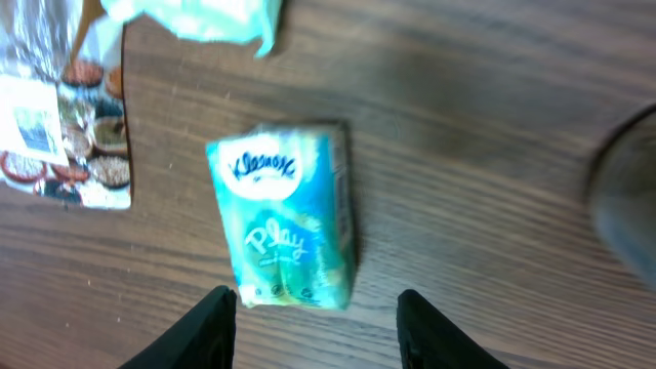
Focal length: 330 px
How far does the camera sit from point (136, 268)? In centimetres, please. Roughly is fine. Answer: 20 cm
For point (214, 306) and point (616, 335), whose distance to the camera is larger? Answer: Point (616, 335)
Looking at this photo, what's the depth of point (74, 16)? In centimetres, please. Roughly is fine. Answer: 14 cm
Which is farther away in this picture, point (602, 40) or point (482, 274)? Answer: Point (482, 274)
